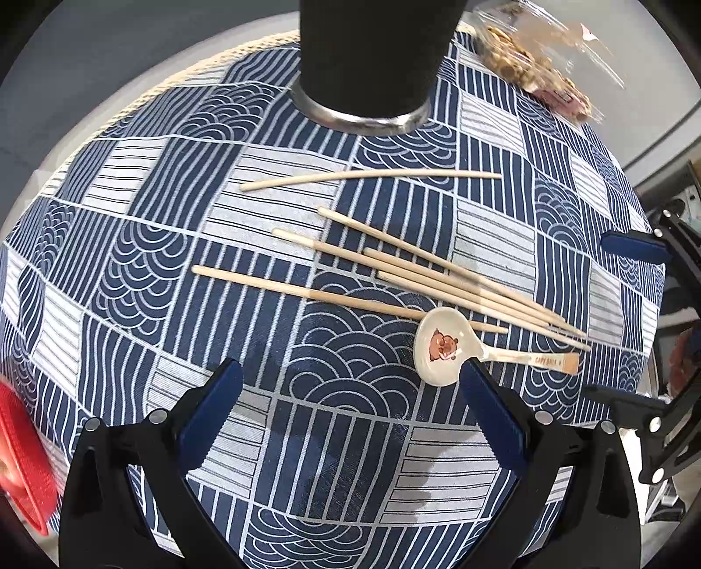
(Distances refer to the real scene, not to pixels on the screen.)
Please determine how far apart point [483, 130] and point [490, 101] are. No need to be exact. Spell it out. Six centimetres.
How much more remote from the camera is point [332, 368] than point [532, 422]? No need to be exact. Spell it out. Seven centimetres.
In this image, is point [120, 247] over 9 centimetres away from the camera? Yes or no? Yes.
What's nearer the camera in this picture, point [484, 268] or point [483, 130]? Point [484, 268].
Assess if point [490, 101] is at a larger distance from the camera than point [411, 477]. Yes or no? Yes.
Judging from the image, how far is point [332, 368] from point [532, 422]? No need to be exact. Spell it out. Ten centimetres.
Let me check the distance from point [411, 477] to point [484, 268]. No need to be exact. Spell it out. Fourteen centimetres.
